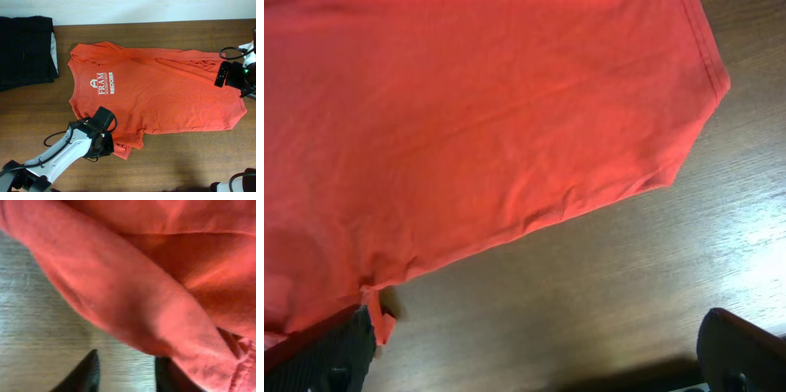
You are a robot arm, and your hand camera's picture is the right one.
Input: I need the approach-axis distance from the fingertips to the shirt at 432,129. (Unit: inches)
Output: Close to 10.9 in.
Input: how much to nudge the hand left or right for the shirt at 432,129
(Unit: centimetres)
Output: Estimate: 10.6 cm left.
